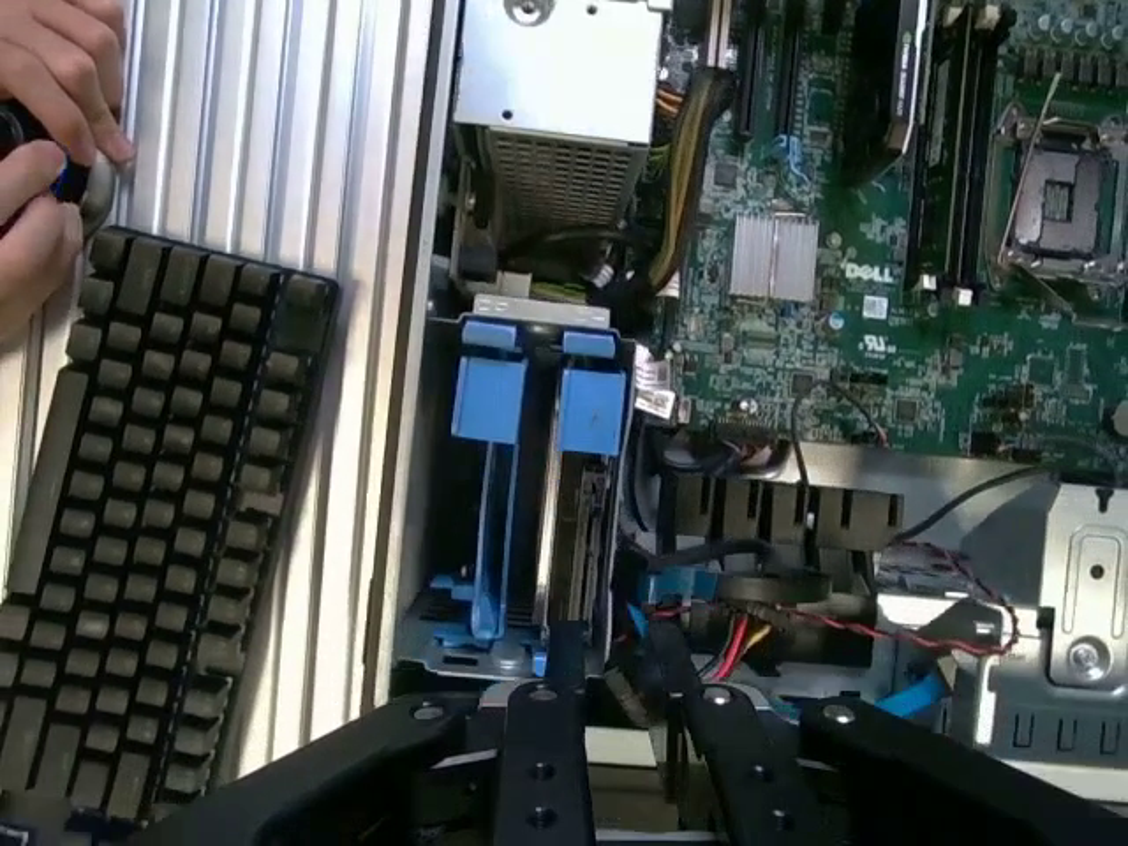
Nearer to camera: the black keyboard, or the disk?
the disk
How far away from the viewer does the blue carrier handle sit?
23 cm
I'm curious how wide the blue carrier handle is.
2 cm
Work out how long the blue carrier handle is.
4 cm
